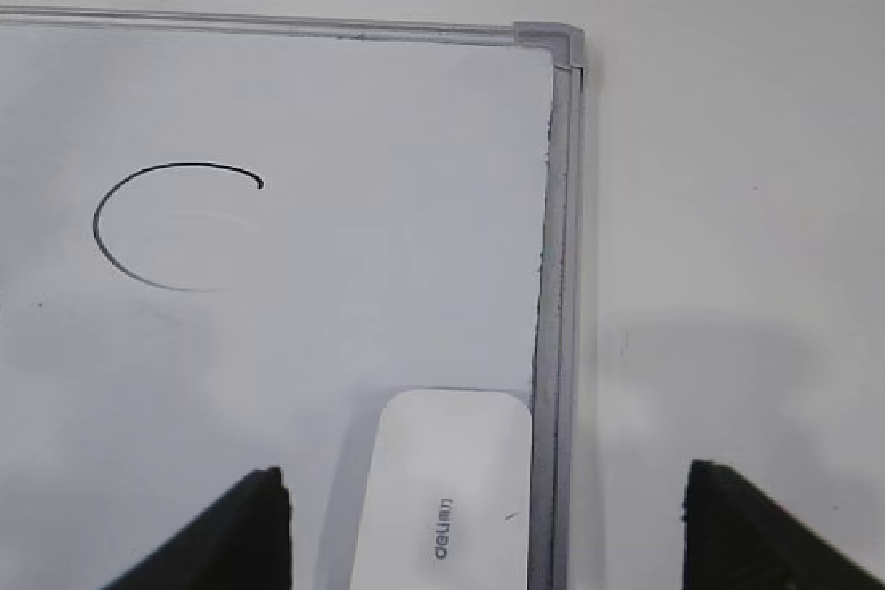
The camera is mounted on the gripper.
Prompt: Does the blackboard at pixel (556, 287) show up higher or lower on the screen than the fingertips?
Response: higher

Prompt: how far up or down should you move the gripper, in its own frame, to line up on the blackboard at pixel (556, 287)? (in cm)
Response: 5.9 cm down

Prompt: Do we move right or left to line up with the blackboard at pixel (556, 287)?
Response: right

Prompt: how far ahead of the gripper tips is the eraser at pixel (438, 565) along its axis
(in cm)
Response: 11.8 cm

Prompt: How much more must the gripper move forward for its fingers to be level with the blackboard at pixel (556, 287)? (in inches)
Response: 10.7 in

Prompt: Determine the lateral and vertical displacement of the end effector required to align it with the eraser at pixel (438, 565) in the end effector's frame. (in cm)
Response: 1.4 cm left, then 10.6 cm down

